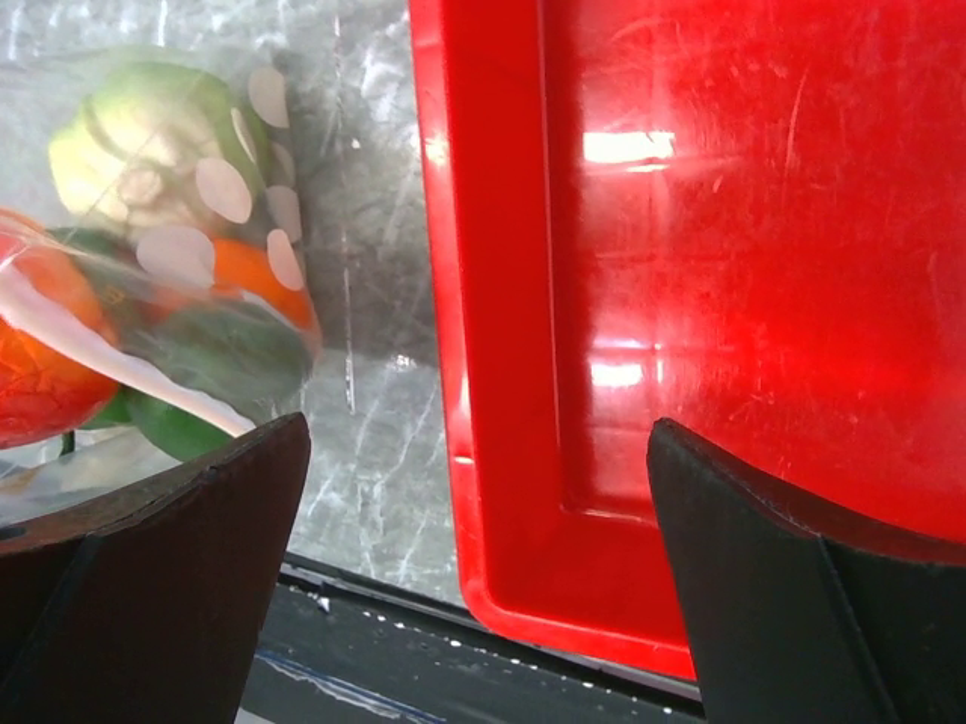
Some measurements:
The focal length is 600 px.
[INFO] gap fingertips the red tray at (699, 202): 150 mm
[INFO] required lateral move for the green fruit at (183, 436): left
